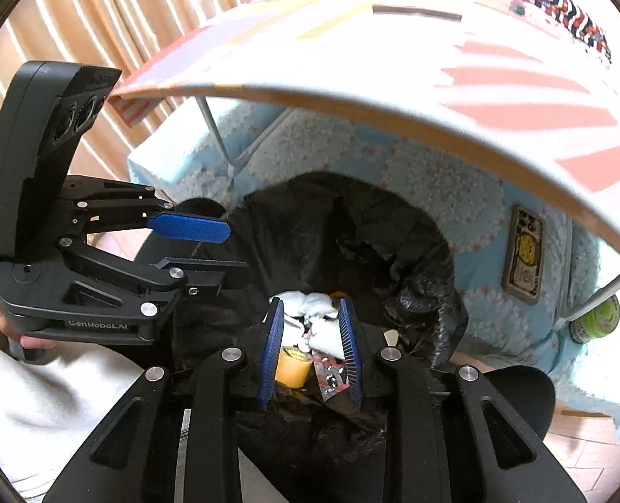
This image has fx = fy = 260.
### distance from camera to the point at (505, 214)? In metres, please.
0.328 metres

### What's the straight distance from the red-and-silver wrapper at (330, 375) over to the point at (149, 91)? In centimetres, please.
36.7 centimetres

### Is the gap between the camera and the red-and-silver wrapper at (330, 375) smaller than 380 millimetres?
Yes

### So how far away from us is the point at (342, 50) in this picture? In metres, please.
0.133 metres

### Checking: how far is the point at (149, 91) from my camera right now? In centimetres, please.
18.0 centimetres

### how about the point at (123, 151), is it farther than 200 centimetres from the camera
No

